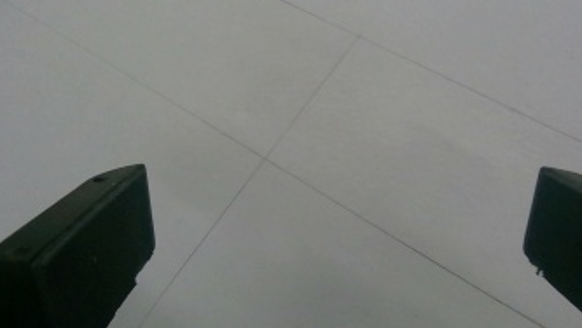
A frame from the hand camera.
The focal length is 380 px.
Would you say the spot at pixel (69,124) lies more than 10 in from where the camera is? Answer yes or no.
no
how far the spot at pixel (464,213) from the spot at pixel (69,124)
8.2 in
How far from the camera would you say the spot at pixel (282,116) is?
7.9 in
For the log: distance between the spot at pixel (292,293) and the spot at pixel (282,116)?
3.5 in
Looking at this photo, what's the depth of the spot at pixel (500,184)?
7.0 in
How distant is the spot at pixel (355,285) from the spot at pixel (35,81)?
8.2 in
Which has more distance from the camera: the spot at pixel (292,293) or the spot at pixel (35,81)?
the spot at pixel (35,81)
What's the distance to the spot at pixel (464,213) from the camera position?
6.9 in
